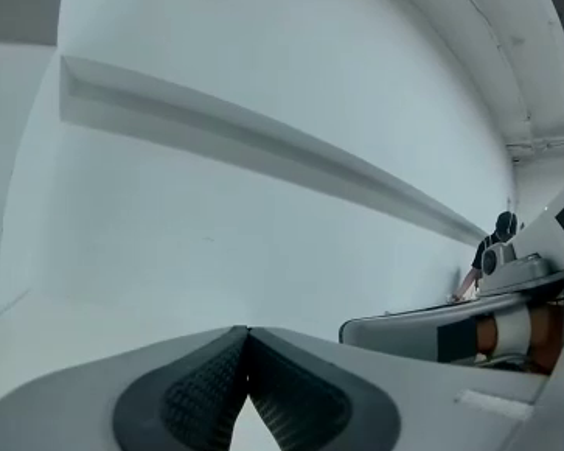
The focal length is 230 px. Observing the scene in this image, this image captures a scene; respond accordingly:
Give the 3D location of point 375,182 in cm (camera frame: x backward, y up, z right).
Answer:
(-126.1, 22.9, 51.4)

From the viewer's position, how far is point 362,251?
1242 mm

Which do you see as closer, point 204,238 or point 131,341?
point 131,341

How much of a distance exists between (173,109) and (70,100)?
0.36m

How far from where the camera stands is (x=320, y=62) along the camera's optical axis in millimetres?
844

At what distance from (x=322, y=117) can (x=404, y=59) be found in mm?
964

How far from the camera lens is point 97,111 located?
56.6 centimetres

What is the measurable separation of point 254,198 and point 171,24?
0.67 m

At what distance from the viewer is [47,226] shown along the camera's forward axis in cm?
50.8

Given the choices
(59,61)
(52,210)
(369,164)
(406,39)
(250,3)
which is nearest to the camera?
(59,61)

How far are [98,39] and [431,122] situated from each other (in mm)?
1779

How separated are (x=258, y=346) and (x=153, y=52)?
778 mm

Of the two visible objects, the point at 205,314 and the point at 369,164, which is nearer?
the point at 205,314

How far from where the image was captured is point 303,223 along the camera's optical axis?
1020 millimetres

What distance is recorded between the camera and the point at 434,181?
4.514ft

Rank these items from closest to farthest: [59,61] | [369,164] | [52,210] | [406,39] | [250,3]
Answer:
[59,61], [52,210], [250,3], [369,164], [406,39]

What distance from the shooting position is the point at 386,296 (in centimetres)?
139.9

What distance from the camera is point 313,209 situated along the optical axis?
104.4 cm

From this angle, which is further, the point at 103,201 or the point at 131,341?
the point at 103,201

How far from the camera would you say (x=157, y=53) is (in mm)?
520

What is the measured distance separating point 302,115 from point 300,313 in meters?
0.83

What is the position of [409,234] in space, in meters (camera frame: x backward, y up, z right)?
(-1.500, -0.061, 0.843)

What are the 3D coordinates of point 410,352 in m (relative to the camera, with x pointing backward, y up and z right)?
(-0.104, -0.062, 0.064)
